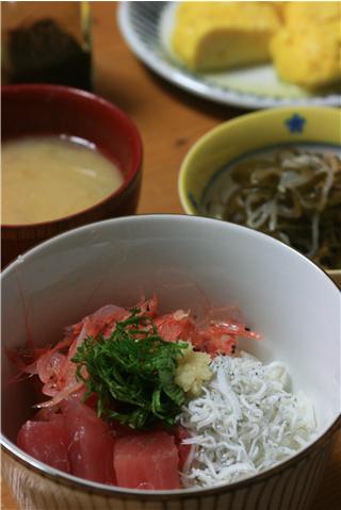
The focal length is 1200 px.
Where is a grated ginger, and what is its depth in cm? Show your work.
Position in the image: (193, 372)
Opposite edges: (190, 395), (192, 346)
Apparent span = √((192 − 190)² + (395 − 346)²) = 49 px
Real span ≈ 1.8 cm
Distance = focal length × real span ÷ apparent span = 1200 × 1.8 ÷ 49 = 44.1 cm
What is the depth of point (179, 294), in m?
0.50
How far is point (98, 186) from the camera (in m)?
0.57
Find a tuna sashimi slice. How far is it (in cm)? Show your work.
Position in the image: (88, 443)
Opposite edges: (72, 398), (102, 482)
Apparent span = √((102 − 72)² + (482 − 398)²) = 89 px
Real span ≈ 3.2 cm
Distance = focal length × real span ÷ apparent span = 1200 × 3.2 ÷ 89 = 43.1 cm
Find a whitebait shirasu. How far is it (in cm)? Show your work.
Position in the image: (243, 422)
Opposite edges: (182, 480), (286, 380)
Apparent span = √((286 − 182)² + (480 − 380)²) = 144 px
Real span ≈ 5.2 cm
Distance = focal length × real span ÷ apparent span = 1200 × 5.2 ÷ 144 = 43.3 cm
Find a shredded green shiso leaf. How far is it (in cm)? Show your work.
Position in the image: (132, 374)
Opposite edges: (101, 335), (167, 424)
Apparent span = √((167 − 101)² + (424 − 335)²) = 111 px
Real span ≈ 4.0 cm
Distance = focal length × real span ÷ apparent span = 1200 × 4.0 ÷ 111 = 43.2 cm
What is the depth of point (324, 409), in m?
0.45
